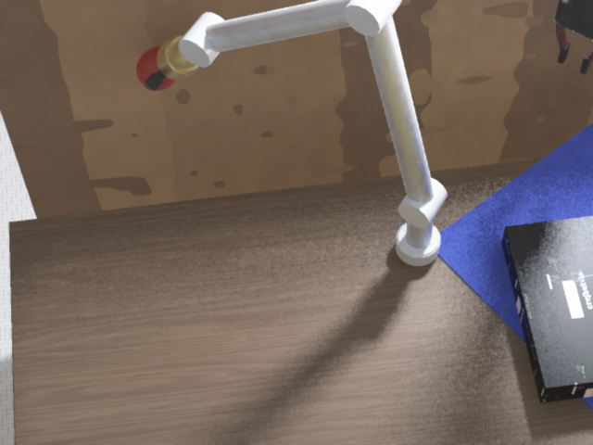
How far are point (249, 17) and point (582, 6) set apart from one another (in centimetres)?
49.9

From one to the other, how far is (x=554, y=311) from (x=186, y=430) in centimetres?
60.5

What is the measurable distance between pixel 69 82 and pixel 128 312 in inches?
17.69

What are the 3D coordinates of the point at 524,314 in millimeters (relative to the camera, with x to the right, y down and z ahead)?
(362, 146, 2178)

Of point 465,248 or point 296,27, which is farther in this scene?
point 465,248

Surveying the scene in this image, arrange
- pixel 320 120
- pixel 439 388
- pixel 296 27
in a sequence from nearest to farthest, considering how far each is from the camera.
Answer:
pixel 296 27 → pixel 439 388 → pixel 320 120

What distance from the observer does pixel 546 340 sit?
213.9 centimetres

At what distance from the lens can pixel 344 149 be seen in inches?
106.74

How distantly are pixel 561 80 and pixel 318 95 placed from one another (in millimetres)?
466

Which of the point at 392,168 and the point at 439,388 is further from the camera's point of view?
the point at 392,168

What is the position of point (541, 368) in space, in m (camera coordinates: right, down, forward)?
(0.377, 0.224, 2.114)

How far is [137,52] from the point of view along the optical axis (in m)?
2.37

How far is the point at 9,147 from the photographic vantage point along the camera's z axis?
139.28 inches

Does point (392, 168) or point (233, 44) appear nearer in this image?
point (233, 44)

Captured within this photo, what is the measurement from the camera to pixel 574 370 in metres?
2.11

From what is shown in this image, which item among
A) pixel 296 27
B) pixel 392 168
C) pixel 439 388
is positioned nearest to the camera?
pixel 296 27

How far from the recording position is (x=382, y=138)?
8.844 feet

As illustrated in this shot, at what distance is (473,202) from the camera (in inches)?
92.20

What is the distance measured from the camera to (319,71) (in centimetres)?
248.8

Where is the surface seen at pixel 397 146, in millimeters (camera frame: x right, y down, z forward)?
(151, -114, 2043)

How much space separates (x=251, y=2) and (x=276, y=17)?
37.9cm

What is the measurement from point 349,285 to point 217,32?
50.1cm

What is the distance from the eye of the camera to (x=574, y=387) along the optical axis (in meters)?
2.11
